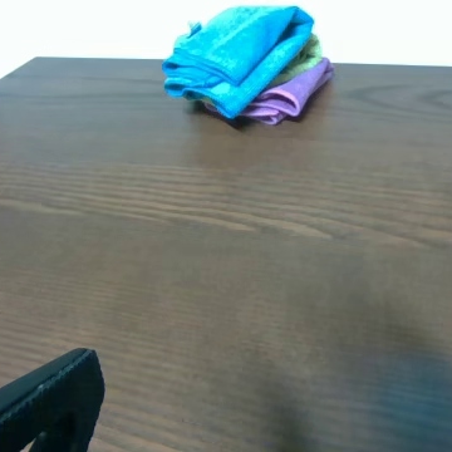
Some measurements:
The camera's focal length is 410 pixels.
tool tip to the bright blue cloth at column 234, row 54, in tool frame
=> 5.1 cm to the left, 4.8 cm up, 36.4 cm forward.
Determine whether the purple cloth at column 278, row 104 is within 20 cm of the end-effector fingertips. Answer yes or no.
=> No.
